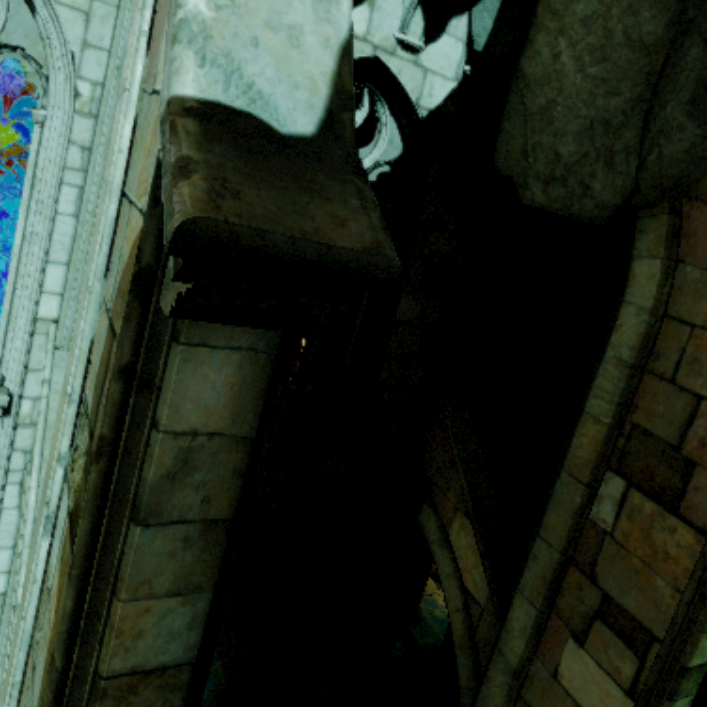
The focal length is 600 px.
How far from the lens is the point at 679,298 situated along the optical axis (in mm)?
6536

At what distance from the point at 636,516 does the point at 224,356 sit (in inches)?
232

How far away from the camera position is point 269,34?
2.72m

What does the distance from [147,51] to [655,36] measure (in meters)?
5.57

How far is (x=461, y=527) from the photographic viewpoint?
31.4 ft

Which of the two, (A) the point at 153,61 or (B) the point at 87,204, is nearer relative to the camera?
(A) the point at 153,61

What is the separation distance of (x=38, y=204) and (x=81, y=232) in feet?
2.23

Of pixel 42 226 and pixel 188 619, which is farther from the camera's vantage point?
pixel 42 226

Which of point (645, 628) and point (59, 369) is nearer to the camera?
point (645, 628)

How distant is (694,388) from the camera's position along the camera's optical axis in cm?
632

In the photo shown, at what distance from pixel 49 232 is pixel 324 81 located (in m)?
5.61

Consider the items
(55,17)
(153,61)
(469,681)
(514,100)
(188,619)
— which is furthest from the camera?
(469,681)

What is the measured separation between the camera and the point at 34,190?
741 cm

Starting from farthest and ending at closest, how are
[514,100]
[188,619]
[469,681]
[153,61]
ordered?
1. [469,681]
2. [514,100]
3. [153,61]
4. [188,619]

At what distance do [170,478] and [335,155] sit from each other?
1.66 metres

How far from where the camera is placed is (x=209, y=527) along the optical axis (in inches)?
122

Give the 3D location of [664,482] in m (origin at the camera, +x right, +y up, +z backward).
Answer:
(3.49, -1.42, -6.56)

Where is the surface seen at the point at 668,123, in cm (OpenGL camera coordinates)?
(353, 258, -624)

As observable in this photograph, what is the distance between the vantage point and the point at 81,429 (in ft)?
13.4

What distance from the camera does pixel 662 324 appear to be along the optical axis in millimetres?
6702

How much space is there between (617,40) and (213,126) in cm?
612

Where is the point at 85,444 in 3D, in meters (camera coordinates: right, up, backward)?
(-1.59, -0.53, -3.84)

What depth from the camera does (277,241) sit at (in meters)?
2.13
